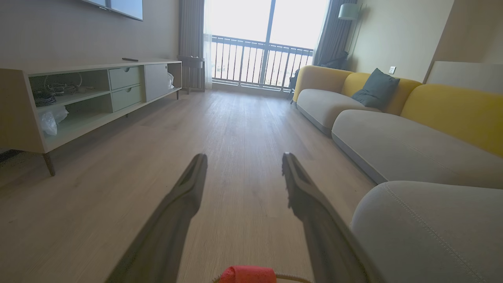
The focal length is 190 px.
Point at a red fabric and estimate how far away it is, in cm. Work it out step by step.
Position in the image: (240, 273)
Endpoints: (221, 274), (274, 274)
Size in the image = 274 - 221 = 53 px
Physical size ≈ 12.9 cm
Depth = focal length × physical size / size in the image = 190 × 12.9 / 53 = 46.2 cm
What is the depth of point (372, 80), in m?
1.947
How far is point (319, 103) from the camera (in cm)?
206.4
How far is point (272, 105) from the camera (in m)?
2.964
